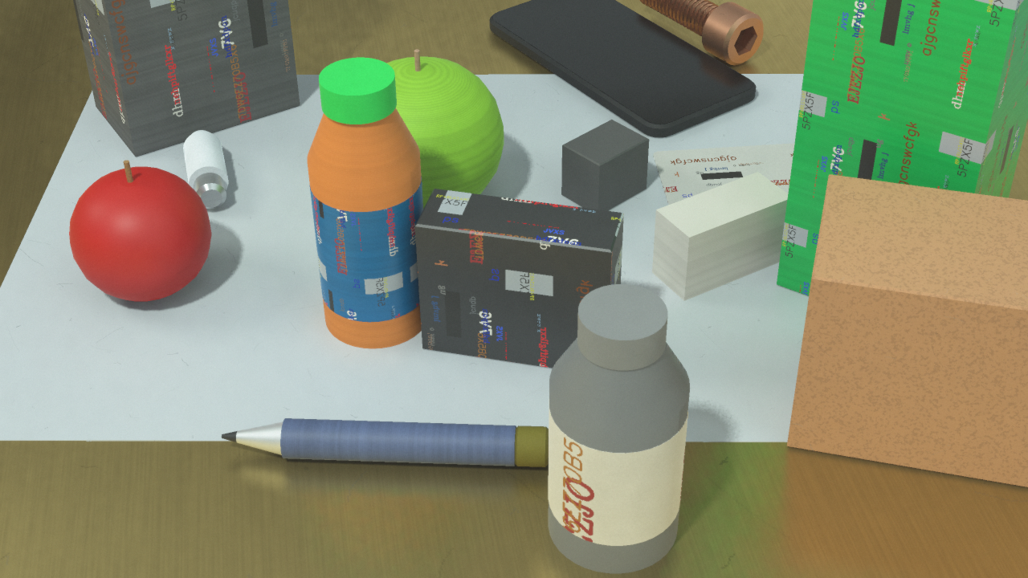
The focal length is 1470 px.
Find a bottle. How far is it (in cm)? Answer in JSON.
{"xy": [617, 434], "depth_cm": 49.2}
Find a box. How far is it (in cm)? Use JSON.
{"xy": [510, 274], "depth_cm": 59.7}
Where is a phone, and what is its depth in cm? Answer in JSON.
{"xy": [625, 63], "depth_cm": 81.2}
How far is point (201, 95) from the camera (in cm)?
75.7
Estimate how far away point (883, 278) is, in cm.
53.1
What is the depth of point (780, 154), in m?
0.752
